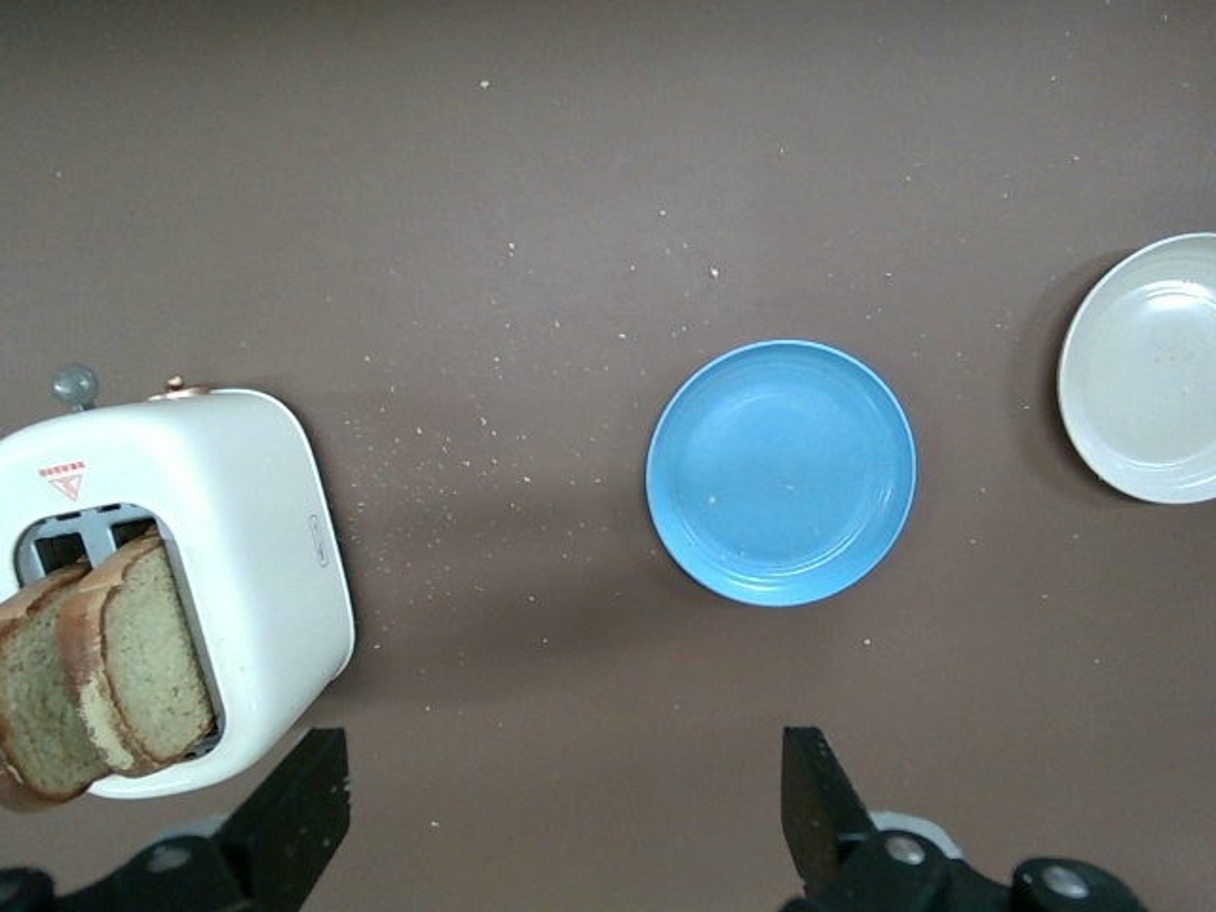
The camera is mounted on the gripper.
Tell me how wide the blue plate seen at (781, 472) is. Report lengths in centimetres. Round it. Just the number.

20

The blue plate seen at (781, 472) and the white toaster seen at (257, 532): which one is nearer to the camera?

white toaster

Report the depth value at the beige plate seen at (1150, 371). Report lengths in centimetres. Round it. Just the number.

55

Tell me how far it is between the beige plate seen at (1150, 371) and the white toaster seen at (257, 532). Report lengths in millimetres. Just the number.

632

